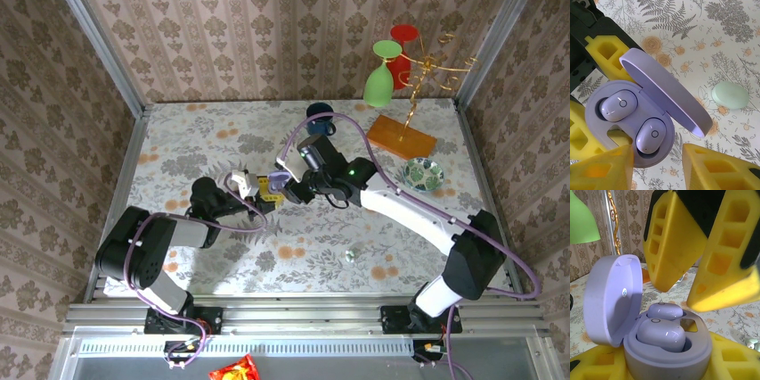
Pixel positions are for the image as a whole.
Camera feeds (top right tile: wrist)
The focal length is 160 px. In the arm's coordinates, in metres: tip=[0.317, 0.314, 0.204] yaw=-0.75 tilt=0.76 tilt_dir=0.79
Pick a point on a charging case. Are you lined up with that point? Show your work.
Charging case: pixel (656, 160)
Spot straight below the gripper: (658, 151)
Gap right in the image ≈ -0.002 m
Gap up in the image ≈ -0.006 m
Image right, in the arm's axes = (cos(yaw), sin(yaw)) = (cos(-0.75), sin(-0.75)) = (0.732, -0.682)
Image up, in the arm's axes = (-sin(yaw), cos(yaw)) = (0.682, 0.732)
Move = gap right × image right + gap up × image up = -0.002 × (0.732, -0.682) + (-0.006) × (0.682, 0.732) = (-0.006, -0.003) m
Goal = tip + move = (0.317, 0.314) + (-0.006, -0.003) = (0.311, 0.311) m
Distance to move = √((-0.006)² + (-0.003)²) = 0.007 m
Lined up (within 0.02 m)? 0.007 < 0.02, so yes
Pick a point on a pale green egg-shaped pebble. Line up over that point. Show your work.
Pale green egg-shaped pebble: pixel (730, 95)
Spot straight below the gripper: (658, 151)
Gap right in the image ≈ 0.127 m
Gap up in the image ≈ 0.078 m
Image right, in the arm's axes = (cos(yaw), sin(yaw)) = (cos(-0.75), sin(-0.75)) = (0.732, -0.682)
Image up, in the arm's axes = (-sin(yaw), cos(yaw)) = (0.682, 0.732)
Move = gap right × image right + gap up × image up = 0.127 × (0.732, -0.682) + 0.078 × (0.682, 0.732) = (0.146, -0.030) m
Goal = tip + move = (0.317, 0.314) + (0.146, -0.030) = (0.463, 0.284) m
Distance to move = √(0.146² + (-0.030)²) = 0.149 m
Lined up already (within 0.02 m)? 0.149 ≥ 0.02, so no
